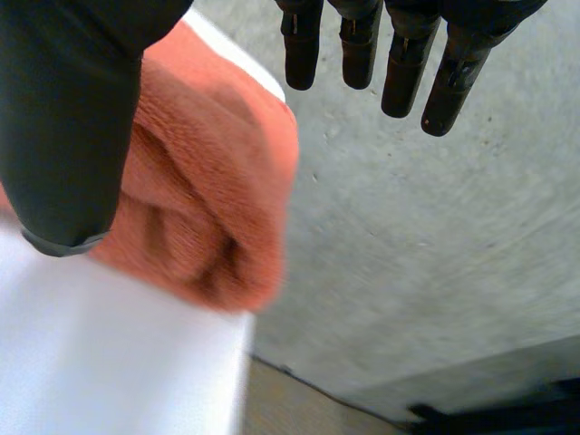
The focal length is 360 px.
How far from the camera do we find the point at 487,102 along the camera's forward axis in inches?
21.12

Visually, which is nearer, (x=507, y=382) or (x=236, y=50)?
(x=236, y=50)

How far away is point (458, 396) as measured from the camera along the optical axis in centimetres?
111.5

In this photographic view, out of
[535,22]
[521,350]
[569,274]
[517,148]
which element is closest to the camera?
[535,22]

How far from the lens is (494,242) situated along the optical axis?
0.70m

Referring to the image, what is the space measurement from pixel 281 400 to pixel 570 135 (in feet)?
3.53

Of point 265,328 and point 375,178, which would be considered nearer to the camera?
point 375,178

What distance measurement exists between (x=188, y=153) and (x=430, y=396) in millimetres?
1266

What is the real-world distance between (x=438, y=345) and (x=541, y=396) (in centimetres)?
42.8

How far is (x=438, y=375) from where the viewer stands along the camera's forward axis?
3.413ft

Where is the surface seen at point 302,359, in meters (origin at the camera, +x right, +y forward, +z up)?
(0.045, 1.041, -0.423)

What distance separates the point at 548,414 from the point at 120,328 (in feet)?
4.36

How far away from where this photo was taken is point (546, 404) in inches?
41.63

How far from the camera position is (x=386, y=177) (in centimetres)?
62.8

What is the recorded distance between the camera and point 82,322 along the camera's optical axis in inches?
5.61

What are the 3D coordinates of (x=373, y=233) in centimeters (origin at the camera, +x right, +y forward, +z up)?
(17.3, 71.1, -3.7)

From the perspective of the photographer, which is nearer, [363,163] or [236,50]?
[236,50]

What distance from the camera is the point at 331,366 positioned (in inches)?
41.54

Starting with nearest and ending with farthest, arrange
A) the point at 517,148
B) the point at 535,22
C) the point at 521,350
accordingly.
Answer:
the point at 535,22
the point at 517,148
the point at 521,350

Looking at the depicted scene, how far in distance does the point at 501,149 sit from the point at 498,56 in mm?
153

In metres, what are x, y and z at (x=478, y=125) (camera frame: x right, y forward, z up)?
(0.303, 0.559, 0.141)

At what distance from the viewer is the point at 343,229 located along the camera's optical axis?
0.71 metres

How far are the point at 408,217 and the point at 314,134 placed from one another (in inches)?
9.82
